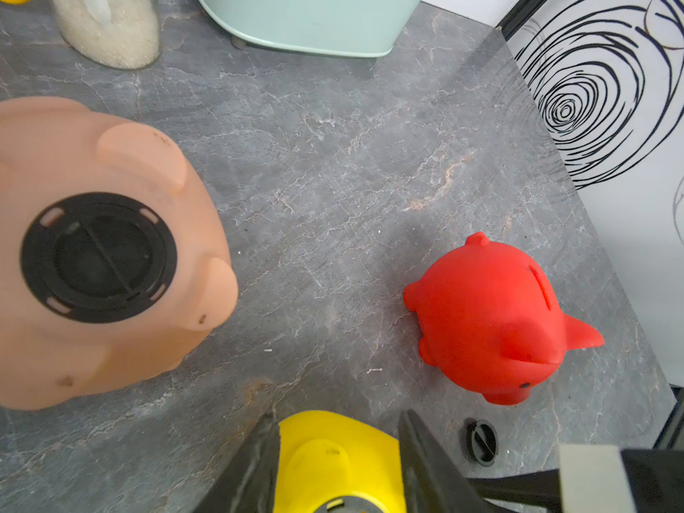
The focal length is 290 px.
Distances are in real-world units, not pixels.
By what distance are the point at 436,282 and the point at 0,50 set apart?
33.7 centimetres

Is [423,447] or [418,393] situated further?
[418,393]

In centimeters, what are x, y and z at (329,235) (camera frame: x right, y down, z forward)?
(-1.2, -1.8, 26.1)

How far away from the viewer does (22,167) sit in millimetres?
92

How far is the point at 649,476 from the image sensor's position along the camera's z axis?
0.099m

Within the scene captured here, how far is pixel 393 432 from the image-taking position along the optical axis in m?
0.233

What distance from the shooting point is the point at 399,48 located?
1.325 feet

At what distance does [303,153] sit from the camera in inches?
10.79

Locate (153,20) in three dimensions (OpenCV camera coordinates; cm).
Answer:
(-13.9, -16.2, 21.1)

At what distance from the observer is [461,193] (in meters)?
0.370

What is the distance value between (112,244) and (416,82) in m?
0.410

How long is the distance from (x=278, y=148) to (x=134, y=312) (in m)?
0.194

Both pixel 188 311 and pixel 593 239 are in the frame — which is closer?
pixel 188 311

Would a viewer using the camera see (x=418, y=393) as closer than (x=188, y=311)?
No

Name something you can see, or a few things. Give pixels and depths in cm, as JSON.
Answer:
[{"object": "belly plug", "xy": [98, 256], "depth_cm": 10.3}, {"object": "pink pig", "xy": [63, 249], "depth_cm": 9.7}]

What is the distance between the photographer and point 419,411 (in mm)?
250

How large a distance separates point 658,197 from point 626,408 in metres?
0.333

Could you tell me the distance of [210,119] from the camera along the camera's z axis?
239mm
